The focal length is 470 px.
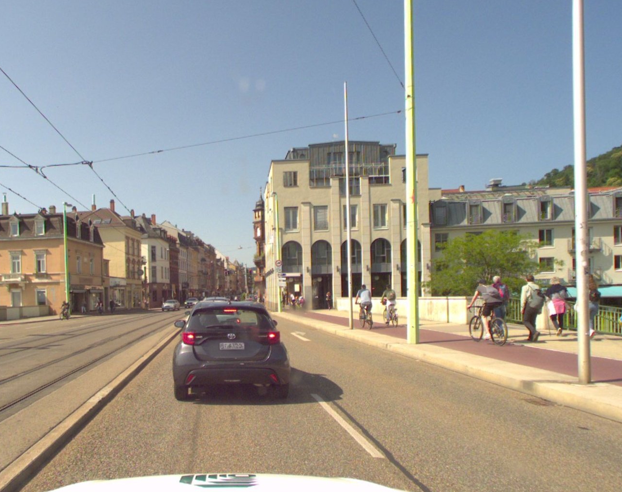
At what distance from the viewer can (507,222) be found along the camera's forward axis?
4974 centimetres

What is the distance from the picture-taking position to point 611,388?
732cm

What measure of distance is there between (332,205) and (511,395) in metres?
40.2

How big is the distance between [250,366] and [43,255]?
46.2m

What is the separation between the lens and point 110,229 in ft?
209

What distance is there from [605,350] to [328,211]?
1439 inches

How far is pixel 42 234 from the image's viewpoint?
44163mm

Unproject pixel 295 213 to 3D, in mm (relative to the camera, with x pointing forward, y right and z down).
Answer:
(51474, -2174, -3405)

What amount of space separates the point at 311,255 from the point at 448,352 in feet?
116

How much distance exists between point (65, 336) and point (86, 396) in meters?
13.0

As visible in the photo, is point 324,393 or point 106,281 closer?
point 324,393

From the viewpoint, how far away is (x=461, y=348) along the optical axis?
12091mm

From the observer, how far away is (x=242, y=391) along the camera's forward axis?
7045 mm

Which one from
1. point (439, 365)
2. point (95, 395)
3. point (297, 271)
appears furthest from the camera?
point (297, 271)

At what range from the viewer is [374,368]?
405 inches

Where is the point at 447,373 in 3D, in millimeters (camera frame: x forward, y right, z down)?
(9739, 2548, 2495)

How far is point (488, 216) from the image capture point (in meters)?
50.4

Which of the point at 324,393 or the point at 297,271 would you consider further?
the point at 297,271

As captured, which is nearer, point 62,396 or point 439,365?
point 62,396

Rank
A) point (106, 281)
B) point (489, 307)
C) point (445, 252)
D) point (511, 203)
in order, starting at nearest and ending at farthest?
point (489, 307)
point (445, 252)
point (511, 203)
point (106, 281)

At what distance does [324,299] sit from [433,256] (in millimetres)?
11576

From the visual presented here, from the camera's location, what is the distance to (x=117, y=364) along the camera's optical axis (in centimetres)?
944

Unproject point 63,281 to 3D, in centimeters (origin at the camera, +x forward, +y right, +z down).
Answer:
(4374, -2539, 341)
